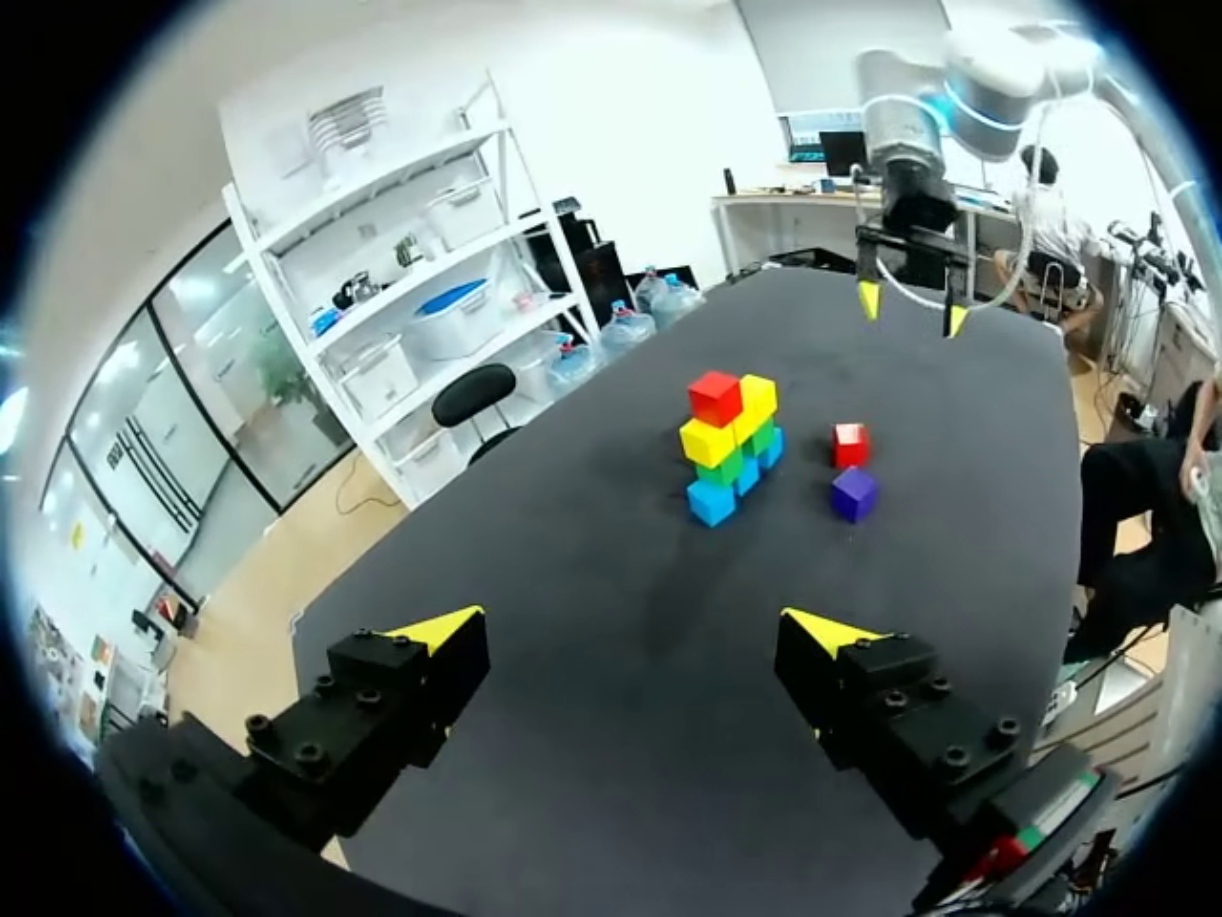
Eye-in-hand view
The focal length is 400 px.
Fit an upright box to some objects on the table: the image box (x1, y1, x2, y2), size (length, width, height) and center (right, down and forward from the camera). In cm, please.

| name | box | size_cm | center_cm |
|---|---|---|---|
| purple cube | [831, 466, 878, 523] | [3.4, 3.2, 3.1] | [20.4, 3.4, 29.5] |

